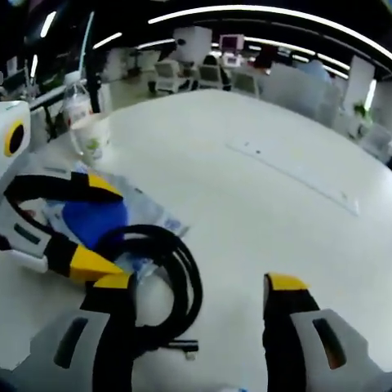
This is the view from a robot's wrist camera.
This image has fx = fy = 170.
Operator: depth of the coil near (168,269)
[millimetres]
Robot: approximately 134 millimetres
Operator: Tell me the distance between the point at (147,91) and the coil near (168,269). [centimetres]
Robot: approximately 475.0 centimetres
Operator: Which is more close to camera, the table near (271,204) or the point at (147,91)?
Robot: the table near (271,204)
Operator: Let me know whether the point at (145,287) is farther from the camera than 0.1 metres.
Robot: yep
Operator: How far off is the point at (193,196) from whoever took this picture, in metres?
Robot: approximately 0.226 metres
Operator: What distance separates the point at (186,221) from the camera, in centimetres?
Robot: approximately 19.7 centimetres
